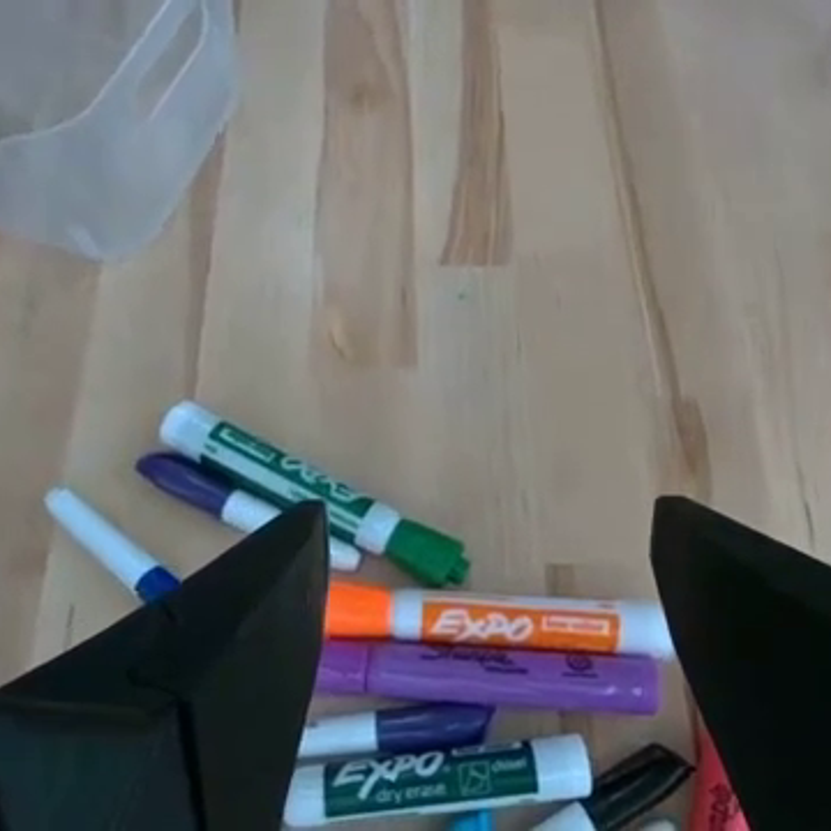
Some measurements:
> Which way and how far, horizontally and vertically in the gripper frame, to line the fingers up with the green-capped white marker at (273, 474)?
left by 67 millimetres and down by 57 millimetres
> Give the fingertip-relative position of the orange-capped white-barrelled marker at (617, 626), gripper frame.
right by 48 millimetres, down by 95 millimetres and forward by 107 millimetres
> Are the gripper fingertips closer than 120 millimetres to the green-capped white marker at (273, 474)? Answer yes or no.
no
